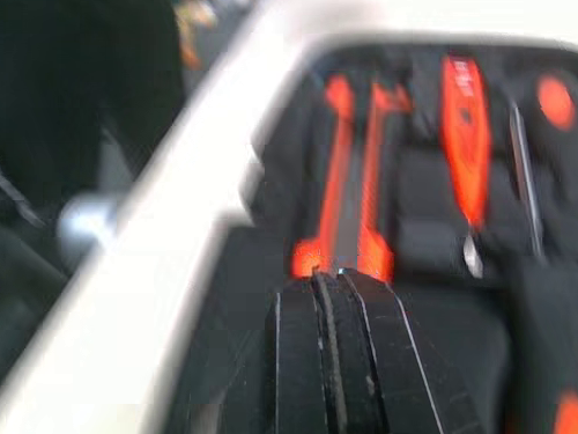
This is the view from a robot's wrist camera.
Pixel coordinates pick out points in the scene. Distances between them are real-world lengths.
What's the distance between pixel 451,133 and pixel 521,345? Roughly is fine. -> The real-world distance between pixel 451,133 and pixel 521,345 is approximately 9 cm.
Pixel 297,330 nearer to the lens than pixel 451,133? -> Yes.
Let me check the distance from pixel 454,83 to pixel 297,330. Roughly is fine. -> Straight-line distance, pixel 454,83 to pixel 297,330: 17 cm.
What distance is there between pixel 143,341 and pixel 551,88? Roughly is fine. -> The actual distance between pixel 143,341 and pixel 551,88 is close to 19 cm.
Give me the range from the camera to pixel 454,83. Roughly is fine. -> As far as I can tell, pixel 454,83 is 20 cm from the camera.
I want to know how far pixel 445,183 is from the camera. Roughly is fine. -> The scene depth at pixel 445,183 is 16 cm.
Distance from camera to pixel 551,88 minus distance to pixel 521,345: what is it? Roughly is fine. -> Pixel 551,88 is farther from the camera than pixel 521,345 by 7 cm.
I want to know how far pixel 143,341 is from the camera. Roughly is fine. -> The z-distance from the camera to pixel 143,341 is 14 cm.
